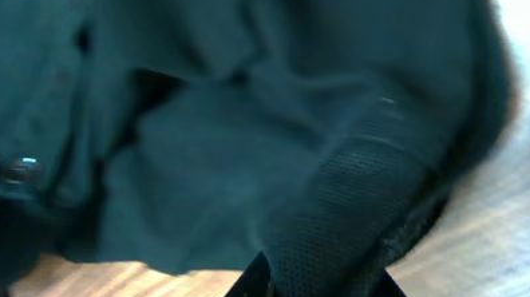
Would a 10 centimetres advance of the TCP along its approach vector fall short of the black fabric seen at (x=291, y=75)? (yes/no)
no

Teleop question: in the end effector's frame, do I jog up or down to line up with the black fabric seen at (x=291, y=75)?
up

